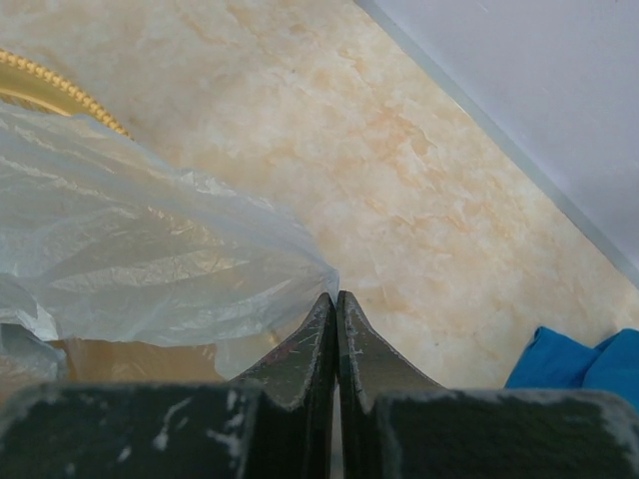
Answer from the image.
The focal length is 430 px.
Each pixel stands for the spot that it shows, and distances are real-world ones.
* **the spot at <339, 131> to the spot at <413, 265> straight line:** 176 millimeters
* **the spot at <629, 201> depth value:** 486 millimeters
* **range the spot at <629, 201> to the spot at <64, 299>:** 569 millimeters
* **camera range to the spot at <64, 299>:** 154 millimeters
* **depth at the spot at <395, 187>:** 493 millimeters
* **the spot at <566, 74> distance from lens:** 445 millimeters
